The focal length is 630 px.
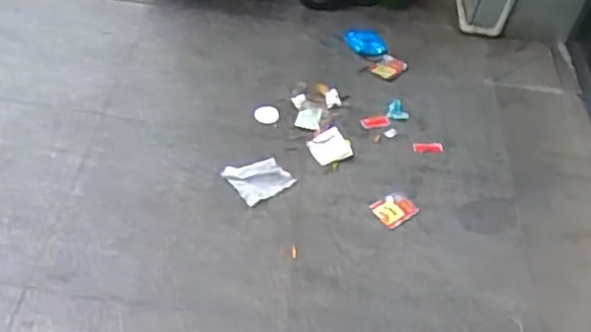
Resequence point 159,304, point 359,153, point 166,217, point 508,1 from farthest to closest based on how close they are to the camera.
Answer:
point 508,1, point 359,153, point 166,217, point 159,304

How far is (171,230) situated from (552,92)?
4.140ft

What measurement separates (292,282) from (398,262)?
0.286 metres

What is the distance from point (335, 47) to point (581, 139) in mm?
766

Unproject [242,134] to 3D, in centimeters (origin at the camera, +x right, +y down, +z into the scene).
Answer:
(-14.6, -8.7, 172.6)

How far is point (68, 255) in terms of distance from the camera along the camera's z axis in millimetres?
1399

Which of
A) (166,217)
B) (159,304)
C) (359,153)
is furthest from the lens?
(359,153)

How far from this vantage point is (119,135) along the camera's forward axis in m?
1.631

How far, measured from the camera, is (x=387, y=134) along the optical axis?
1.761 m

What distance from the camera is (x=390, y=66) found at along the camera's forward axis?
1.933 metres

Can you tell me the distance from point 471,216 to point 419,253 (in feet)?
0.626

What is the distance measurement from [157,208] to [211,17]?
67.8cm

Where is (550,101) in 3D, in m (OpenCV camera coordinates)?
(0.785, -0.200, 1.935)

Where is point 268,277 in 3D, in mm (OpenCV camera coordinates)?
(-60, 244, 1366)

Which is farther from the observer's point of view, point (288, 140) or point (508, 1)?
point (508, 1)

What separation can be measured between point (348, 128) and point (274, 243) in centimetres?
45.2

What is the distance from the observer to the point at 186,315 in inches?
52.51

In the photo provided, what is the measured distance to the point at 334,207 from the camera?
1605mm

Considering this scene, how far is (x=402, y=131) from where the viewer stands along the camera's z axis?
1.773m

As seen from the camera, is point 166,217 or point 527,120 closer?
point 166,217

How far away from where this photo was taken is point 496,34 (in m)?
2.130

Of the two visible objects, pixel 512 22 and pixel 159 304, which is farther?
pixel 512 22

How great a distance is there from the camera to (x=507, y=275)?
1500mm
